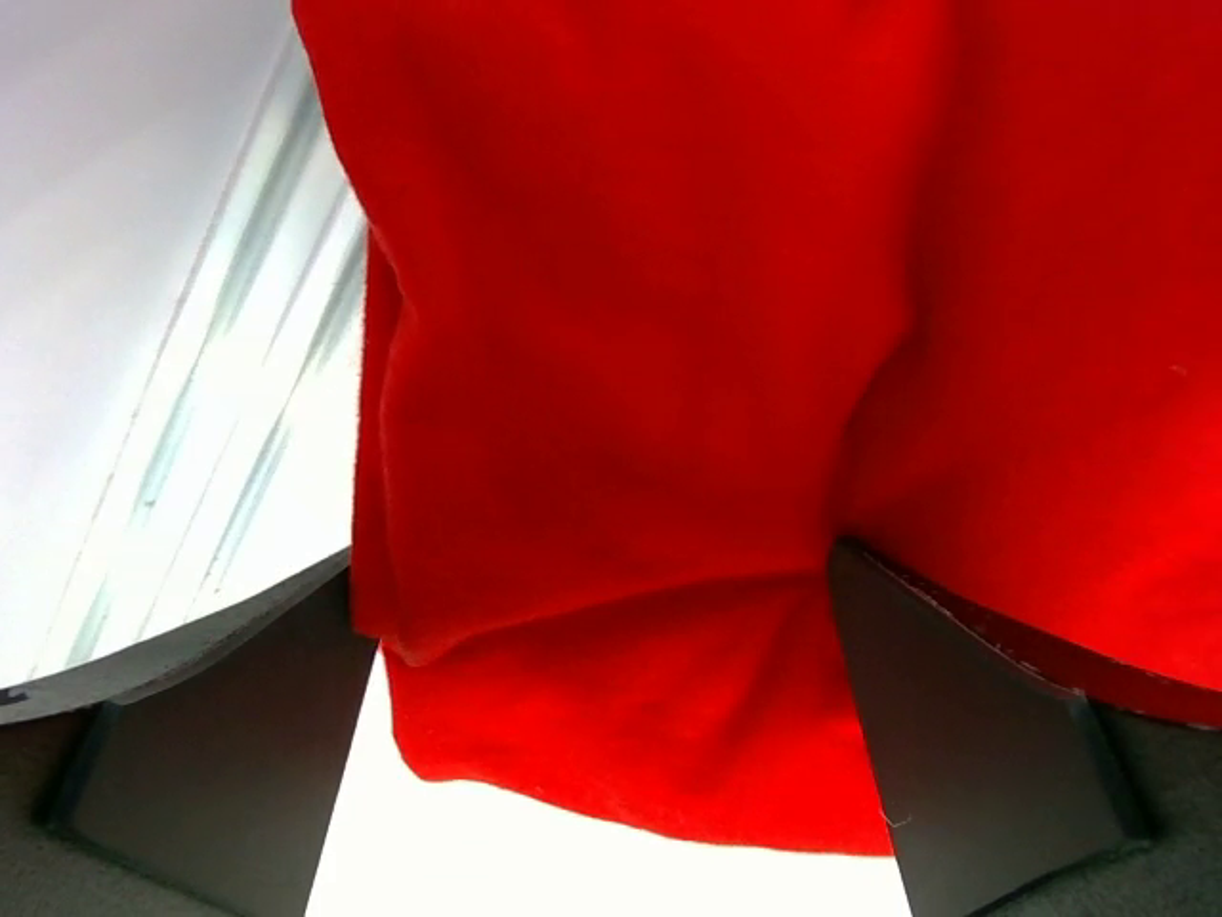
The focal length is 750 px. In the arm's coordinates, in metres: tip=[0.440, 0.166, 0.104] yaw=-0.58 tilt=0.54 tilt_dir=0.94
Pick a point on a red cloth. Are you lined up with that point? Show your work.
Red cloth: at (745, 281)
Where the gripper would land: (606, 556)
Error right in the image ≈ 0.022 m
Error up in the image ≈ 0.054 m
Image right, in the arm's axes = (cos(yaw), sin(yaw)) = (cos(-0.58), sin(-0.58)) = (0.836, -0.548)
Image up, in the arm's axes = (-sin(yaw), cos(yaw)) = (0.548, 0.836)
Move = error right · image right + error up · image up = 0.022 · (0.836, -0.548) + 0.054 · (0.548, 0.836) = (0.048, 0.033) m
Target = tip + move = (0.440, 0.166) + (0.048, 0.033) = (0.488, 0.199) m
Distance to move = √(0.048² + 0.033²) = 0.058 m
Lined up (within 0.02 m)? 0.058 ≥ 0.02, so no
